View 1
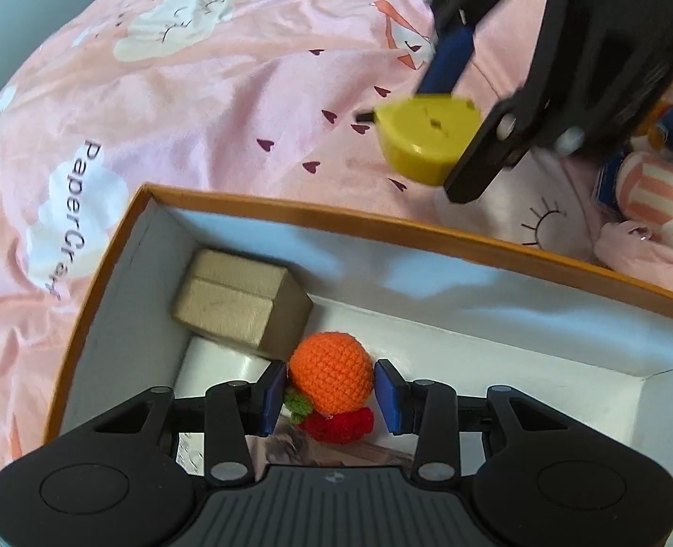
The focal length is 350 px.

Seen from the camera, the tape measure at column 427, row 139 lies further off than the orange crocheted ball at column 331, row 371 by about twenty-one millimetres.
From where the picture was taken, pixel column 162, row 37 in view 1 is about three hundred fifty-six millimetres away.
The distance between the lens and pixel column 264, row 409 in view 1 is ninety-eight millimetres.
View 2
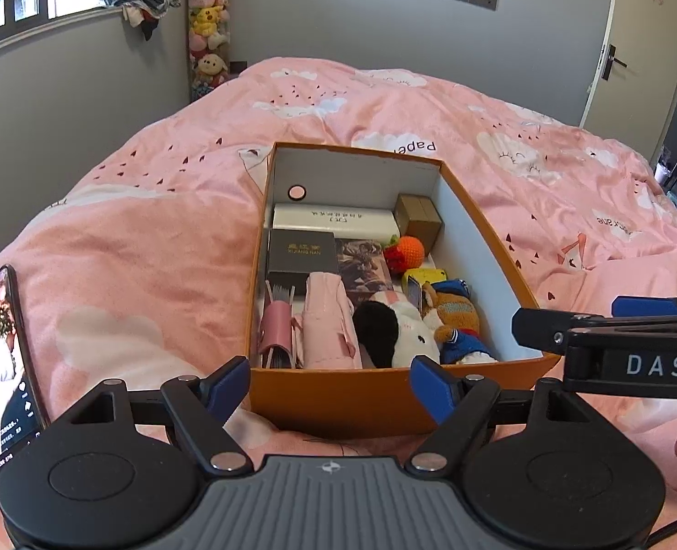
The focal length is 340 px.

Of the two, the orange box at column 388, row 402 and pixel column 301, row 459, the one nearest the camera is pixel column 301, row 459.
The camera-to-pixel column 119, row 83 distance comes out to one thousand two hundred thirty-nine millimetres.
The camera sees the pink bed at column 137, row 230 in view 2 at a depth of two hundred fifty-nine millimetres.
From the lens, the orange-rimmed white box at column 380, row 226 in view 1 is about one hundred twenty-two millimetres away.
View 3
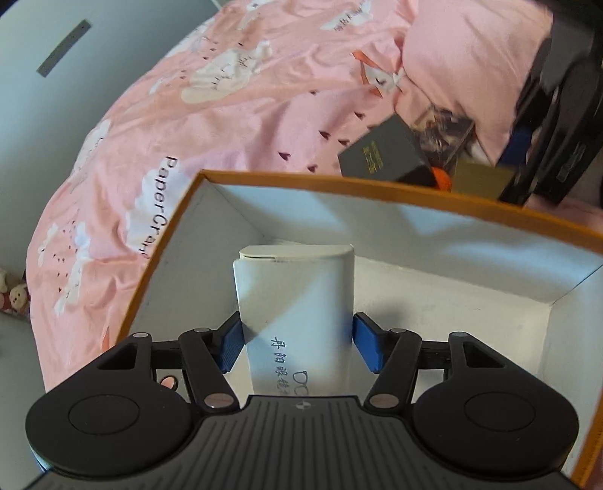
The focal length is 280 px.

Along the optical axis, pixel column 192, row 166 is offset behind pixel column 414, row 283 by one hundred twenty-eight millimetres.
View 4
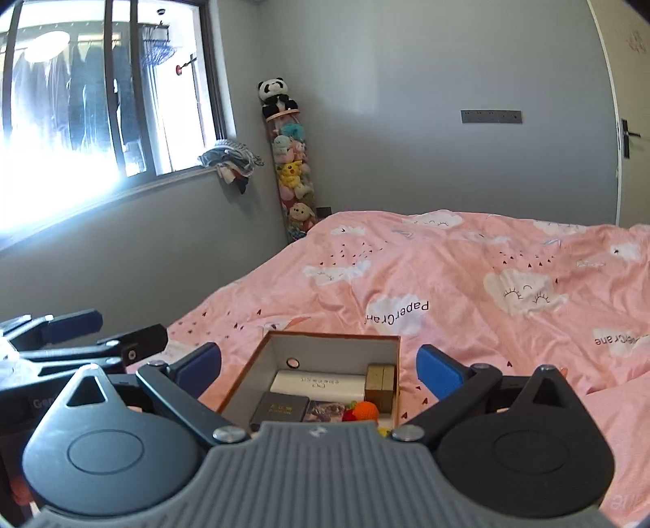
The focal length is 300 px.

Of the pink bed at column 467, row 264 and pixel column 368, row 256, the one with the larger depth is pixel column 368, row 256.
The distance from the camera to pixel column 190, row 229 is one thousand six hundred sixty-six millimetres.
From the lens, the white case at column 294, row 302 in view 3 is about one hundred seventeen millimetres away.
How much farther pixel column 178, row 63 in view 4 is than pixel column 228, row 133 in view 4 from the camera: four hundred eighty-five millimetres.
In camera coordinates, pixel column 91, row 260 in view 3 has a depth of three hundred ninety-seven millimetres.
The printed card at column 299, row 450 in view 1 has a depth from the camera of one hundred seventy-four millimetres.
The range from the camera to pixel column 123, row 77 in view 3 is one thousand two hundred seventy-one millimetres.
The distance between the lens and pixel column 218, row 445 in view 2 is sixty-three millimetres.
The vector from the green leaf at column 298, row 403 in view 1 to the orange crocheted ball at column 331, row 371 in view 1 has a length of twenty millimetres.
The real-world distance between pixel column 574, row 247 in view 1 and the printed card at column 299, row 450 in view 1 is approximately two hundred twenty-three millimetres.
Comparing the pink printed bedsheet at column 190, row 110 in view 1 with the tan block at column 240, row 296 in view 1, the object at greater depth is the pink printed bedsheet.
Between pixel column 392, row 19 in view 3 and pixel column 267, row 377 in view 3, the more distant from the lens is pixel column 392, row 19 in view 3.
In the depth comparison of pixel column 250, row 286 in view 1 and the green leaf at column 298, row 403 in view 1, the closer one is the green leaf at column 298, row 403 in view 1.
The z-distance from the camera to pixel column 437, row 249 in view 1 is one hundred twenty-two millimetres.
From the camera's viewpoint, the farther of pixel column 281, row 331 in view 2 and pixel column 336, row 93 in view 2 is pixel column 336, row 93 in view 2.
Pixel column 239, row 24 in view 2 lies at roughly one thousand six hundred ninety-two millimetres from the camera.
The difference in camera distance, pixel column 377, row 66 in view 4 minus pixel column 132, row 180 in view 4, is four hundred twenty-one millimetres.
